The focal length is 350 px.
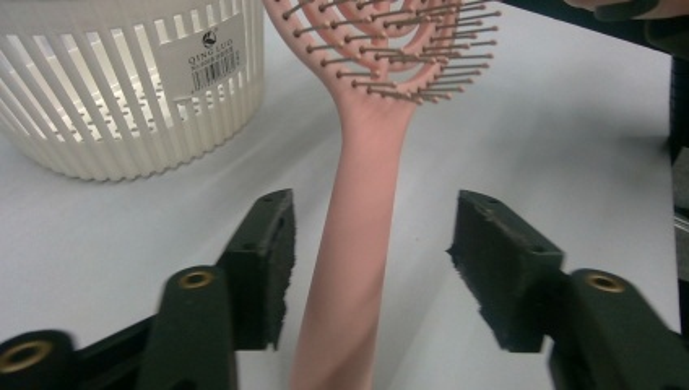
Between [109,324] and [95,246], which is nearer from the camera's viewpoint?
[109,324]

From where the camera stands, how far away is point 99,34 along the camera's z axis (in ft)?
0.429

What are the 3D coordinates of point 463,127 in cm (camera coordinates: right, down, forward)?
(8.9, -5.1, 26.2)

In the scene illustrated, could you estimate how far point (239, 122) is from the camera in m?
0.219

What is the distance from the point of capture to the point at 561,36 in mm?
386

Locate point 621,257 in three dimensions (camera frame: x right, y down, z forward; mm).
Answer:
(160, 36, 202)

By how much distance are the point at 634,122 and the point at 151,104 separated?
1.172ft

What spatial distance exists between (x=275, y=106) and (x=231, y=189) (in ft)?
0.264

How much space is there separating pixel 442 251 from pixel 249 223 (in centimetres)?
13.5

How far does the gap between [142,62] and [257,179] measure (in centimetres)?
8.3

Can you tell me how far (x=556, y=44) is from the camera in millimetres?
373

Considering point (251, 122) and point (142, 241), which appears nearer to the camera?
point (142, 241)

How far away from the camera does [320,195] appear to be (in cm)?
20.4

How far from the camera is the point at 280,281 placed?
0.261 ft

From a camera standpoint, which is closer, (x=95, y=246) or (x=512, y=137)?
(x=95, y=246)

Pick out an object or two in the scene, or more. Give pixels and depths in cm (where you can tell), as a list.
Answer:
- hairbrush (374, 163)
- basket (122, 90): 15.2 cm

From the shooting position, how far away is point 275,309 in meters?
0.076

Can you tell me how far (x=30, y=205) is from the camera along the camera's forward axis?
178 mm
